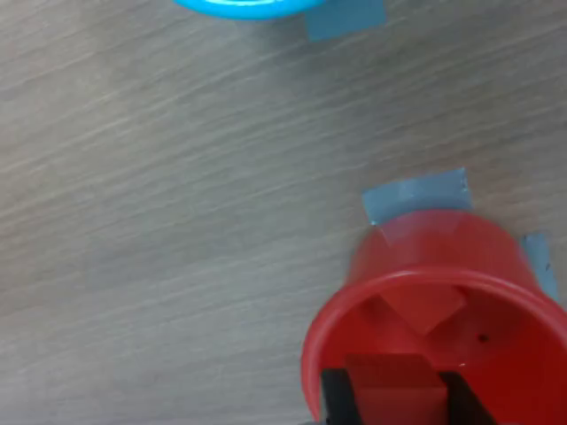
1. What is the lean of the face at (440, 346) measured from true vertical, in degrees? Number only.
87
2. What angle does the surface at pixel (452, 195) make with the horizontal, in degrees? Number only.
1
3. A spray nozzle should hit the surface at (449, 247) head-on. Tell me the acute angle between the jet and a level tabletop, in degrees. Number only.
7
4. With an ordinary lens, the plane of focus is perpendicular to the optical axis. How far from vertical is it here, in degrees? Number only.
64
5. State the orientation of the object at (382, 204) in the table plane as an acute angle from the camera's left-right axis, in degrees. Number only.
17
